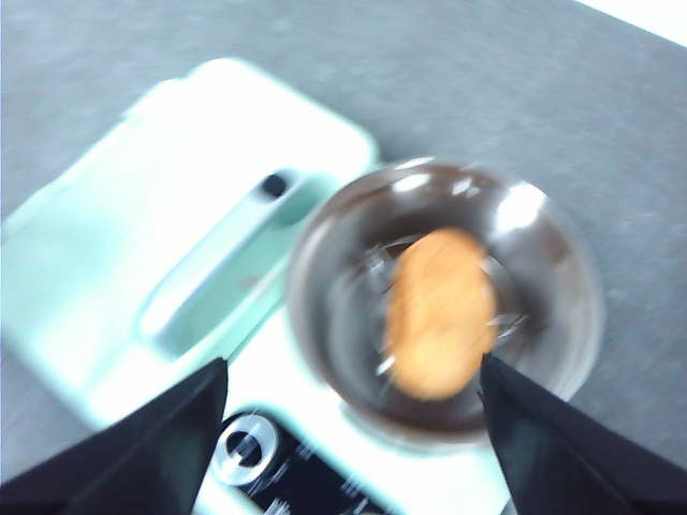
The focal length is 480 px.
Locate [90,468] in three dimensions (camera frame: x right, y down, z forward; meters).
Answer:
(-0.040, 0.033, 0.075)

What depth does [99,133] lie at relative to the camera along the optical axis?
18.27 inches

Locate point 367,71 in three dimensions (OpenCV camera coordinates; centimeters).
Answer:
(1.5, -18.4, 48.2)

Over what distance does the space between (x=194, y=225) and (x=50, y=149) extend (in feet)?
0.795

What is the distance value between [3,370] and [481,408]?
1.184 feet

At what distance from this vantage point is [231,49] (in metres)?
0.500

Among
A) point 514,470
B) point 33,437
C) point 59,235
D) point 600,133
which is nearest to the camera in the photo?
point 514,470

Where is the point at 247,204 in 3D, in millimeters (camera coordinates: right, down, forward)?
(-60, -30, 279)

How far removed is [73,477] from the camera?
72 millimetres

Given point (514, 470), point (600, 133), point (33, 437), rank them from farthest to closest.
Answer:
point (600, 133) → point (33, 437) → point (514, 470)

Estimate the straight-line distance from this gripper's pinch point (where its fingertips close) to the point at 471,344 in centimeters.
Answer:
13.0

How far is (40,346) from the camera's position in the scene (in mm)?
293

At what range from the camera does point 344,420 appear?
11.78 inches

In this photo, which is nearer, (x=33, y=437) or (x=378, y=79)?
(x=33, y=437)

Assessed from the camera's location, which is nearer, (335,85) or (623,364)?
(623,364)

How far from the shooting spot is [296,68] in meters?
0.487

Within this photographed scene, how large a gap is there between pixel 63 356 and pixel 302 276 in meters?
0.156

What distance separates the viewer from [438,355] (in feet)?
0.775

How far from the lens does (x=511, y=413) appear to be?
100mm

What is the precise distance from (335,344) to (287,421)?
0.068m

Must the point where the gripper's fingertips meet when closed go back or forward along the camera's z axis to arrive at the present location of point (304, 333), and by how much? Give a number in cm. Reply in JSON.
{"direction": "forward", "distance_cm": 12.1}

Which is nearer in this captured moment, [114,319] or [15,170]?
[114,319]

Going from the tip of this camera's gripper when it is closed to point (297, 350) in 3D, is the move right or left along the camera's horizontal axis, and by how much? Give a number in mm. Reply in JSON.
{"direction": "left", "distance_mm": 27}

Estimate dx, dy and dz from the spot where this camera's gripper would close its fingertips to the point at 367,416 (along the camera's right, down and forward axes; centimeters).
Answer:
(0.6, 4.3, 9.4)

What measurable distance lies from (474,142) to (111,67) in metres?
0.374

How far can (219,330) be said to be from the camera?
0.960ft

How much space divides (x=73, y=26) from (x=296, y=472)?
51.9 centimetres
